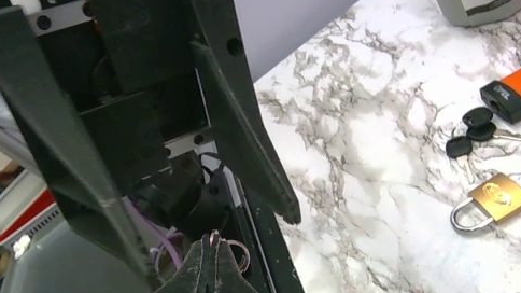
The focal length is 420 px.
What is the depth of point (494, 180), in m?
0.35
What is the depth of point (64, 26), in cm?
18.2
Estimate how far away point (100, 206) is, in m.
0.16
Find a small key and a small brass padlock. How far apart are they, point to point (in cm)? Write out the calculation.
Small key: pixel (458, 149), depth ≈ 39.6 cm
Small brass padlock: pixel (498, 197), depth ≈ 34.0 cm
Offset across the image ≈ 4.6 cm
Depth offset = 39.6 - 34.0 = 5.6 cm
Distance = sqrt(offset across the image^2 + depth offset^2) = sqrt(4.6^2 + 5.6^2) = 7.2 cm
